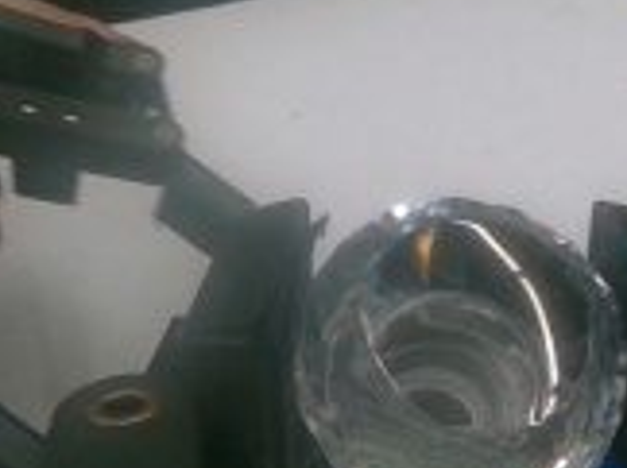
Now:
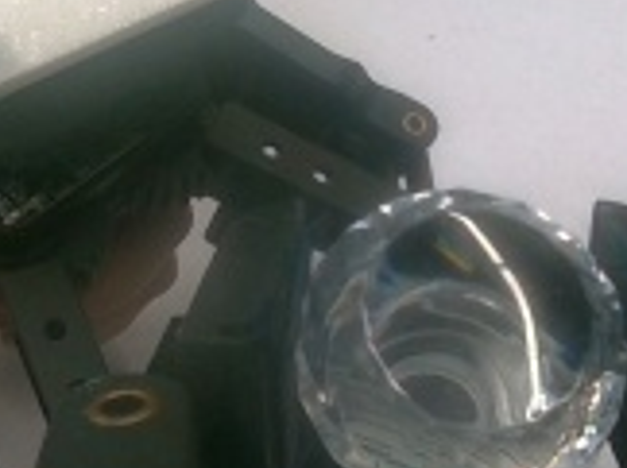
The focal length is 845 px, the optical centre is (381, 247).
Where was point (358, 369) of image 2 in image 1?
moved
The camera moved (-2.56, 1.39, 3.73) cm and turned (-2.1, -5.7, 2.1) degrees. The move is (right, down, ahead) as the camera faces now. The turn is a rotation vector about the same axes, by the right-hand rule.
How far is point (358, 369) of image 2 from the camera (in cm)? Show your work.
Match in image 1: it moved, so can't triangulate
Depth ~ 8.3 cm
